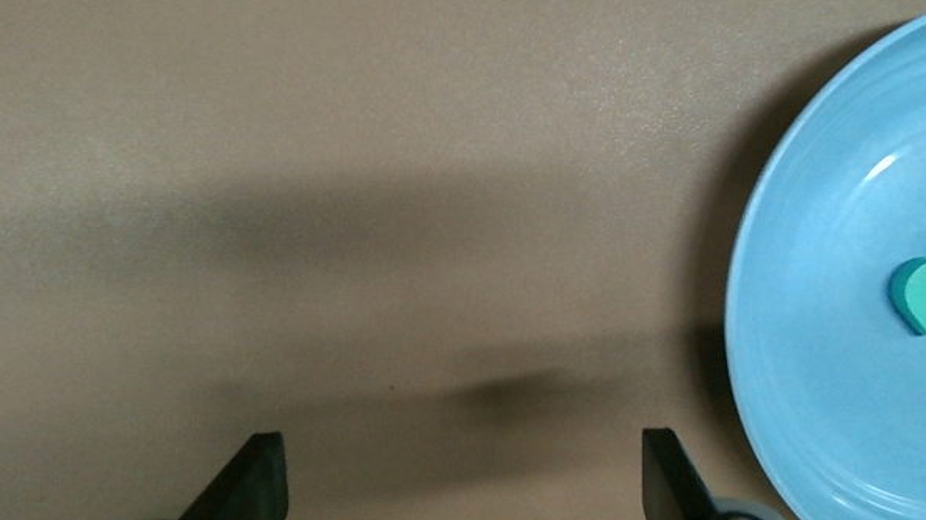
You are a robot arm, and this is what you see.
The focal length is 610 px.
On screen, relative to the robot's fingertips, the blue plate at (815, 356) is higher.
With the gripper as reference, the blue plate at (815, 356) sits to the right.
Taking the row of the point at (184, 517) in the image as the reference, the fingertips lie above it.
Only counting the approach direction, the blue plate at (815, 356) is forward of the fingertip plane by 4.0 centimeters.
